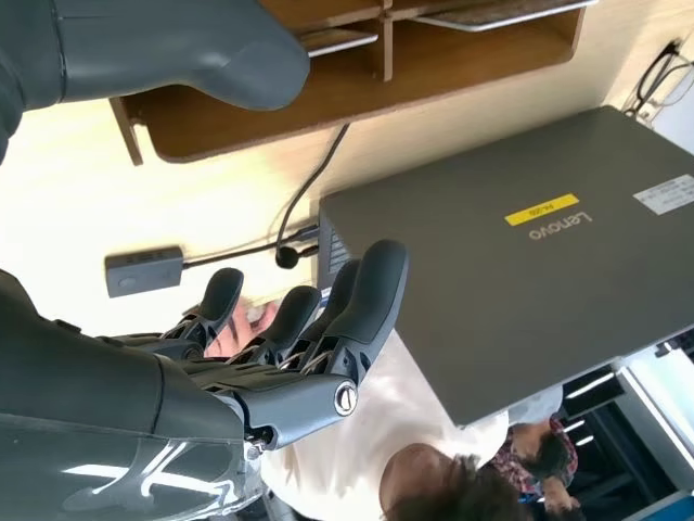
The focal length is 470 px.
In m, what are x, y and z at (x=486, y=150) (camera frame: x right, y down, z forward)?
(0.150, -0.120, 0.522)

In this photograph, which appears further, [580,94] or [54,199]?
[580,94]

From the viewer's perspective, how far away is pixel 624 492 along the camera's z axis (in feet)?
15.466

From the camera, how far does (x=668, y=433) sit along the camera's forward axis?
15.654 ft

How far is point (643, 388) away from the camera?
4983 mm

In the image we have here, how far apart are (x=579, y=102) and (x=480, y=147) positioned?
127mm

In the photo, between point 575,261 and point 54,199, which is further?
point 575,261

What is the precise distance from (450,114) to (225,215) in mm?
239

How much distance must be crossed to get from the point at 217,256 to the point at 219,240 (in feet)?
0.086

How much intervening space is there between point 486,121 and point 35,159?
413 mm

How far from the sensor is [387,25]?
0.182 meters

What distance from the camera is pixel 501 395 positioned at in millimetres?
333

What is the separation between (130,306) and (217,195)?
18.4cm

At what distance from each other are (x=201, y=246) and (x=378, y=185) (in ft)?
0.635

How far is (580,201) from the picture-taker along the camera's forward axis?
460 mm

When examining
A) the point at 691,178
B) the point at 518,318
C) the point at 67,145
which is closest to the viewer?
the point at 67,145

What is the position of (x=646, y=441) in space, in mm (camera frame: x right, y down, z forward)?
(3000, 1820, 4881)

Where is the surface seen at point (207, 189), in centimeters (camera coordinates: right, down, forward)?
(-12.2, -6.2, 39.8)

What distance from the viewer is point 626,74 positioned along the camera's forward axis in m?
0.541

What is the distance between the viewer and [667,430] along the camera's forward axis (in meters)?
4.779

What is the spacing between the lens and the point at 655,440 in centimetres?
483.8

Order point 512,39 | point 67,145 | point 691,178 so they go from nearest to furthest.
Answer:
point 512,39, point 67,145, point 691,178
